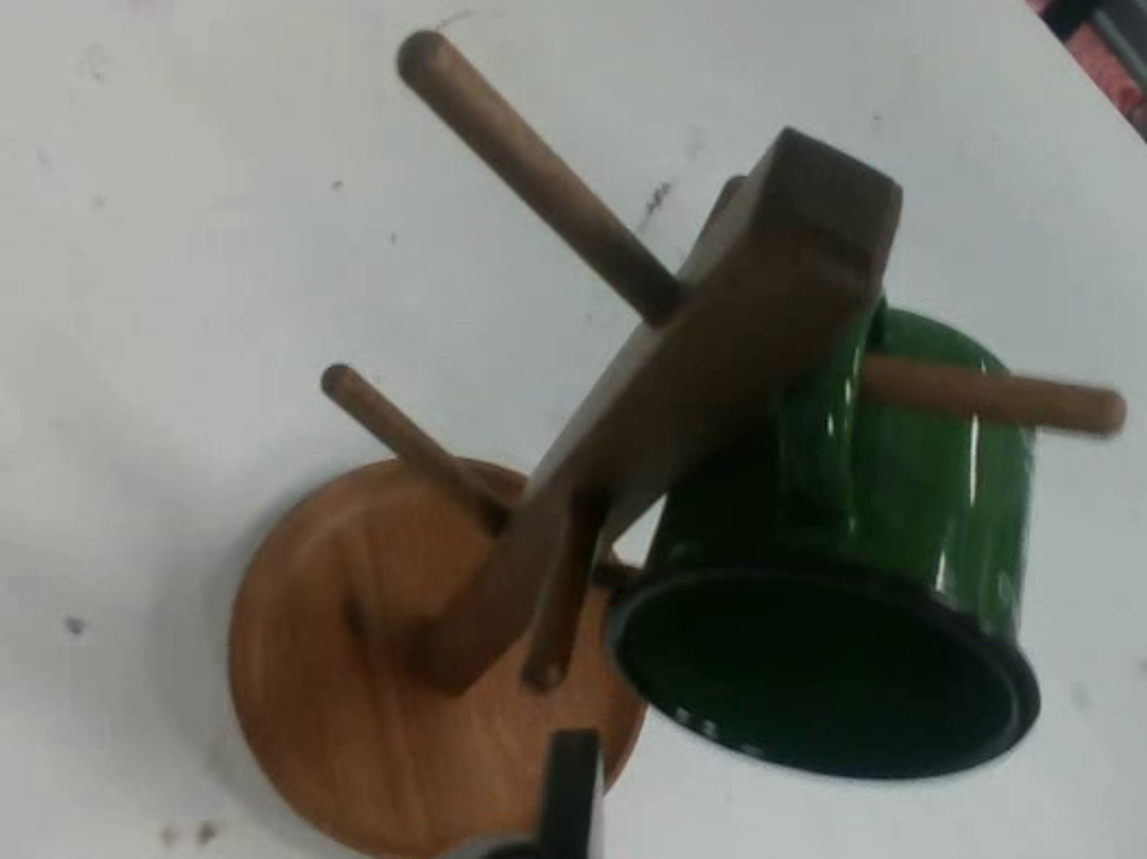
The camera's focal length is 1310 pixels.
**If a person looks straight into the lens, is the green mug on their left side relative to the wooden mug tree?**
yes

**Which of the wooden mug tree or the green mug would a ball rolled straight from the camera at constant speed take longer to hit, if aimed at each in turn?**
the wooden mug tree

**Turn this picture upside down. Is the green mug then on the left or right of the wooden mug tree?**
left

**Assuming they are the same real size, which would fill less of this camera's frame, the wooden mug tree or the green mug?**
the wooden mug tree

